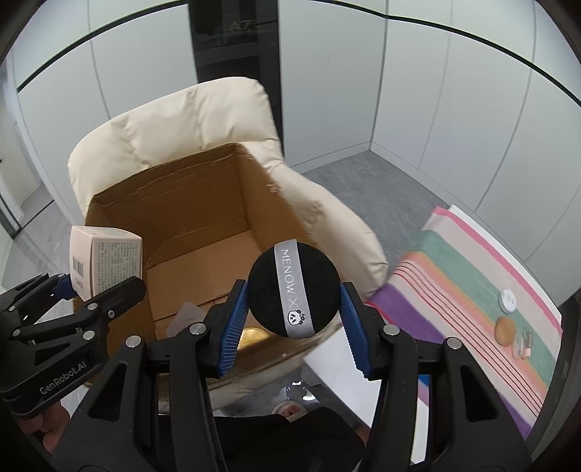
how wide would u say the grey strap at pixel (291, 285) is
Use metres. 0.013 metres.
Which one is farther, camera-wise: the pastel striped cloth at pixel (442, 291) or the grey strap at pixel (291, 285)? The pastel striped cloth.
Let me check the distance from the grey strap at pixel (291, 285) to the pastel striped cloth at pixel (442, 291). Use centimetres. 37.6 centimetres.
